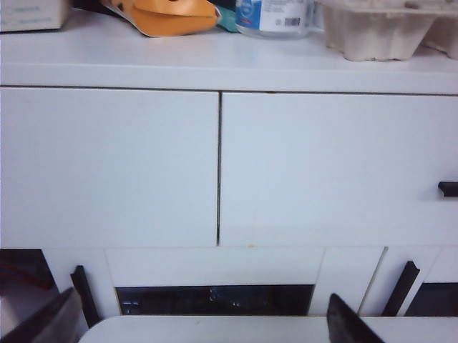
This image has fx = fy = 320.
Would the bottle need to move right to be level horizontally with the gripper, the gripper staying put? Answer yes or no. -> No.
To place the bottle at the egg carton at (x=376, y=28), which direction across the image would it travel, left or right? -> right
Does forward motion of 90 millimetres put the gripper's fingertips on the near side of the point level with the egg carton at (x=376, y=28)? Answer yes or no. -> Yes.
